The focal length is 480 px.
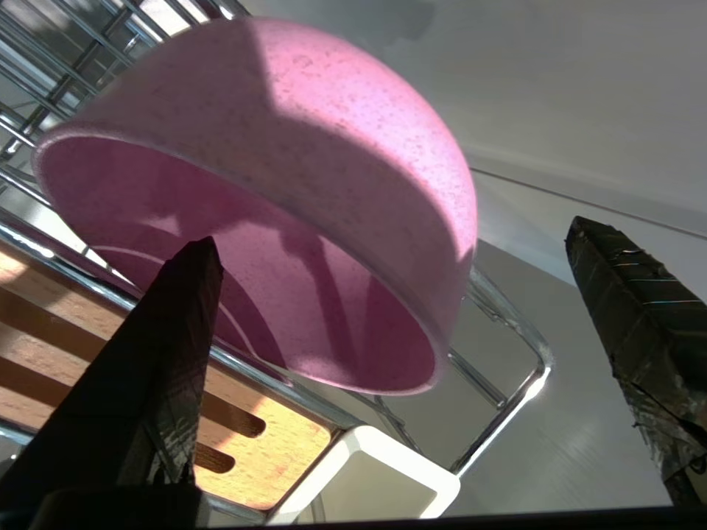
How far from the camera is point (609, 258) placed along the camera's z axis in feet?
0.344

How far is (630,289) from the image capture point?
95 mm

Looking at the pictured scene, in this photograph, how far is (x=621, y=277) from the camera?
9.8 cm

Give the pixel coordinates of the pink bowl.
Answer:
(272,191)

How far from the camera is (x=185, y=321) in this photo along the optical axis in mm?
93
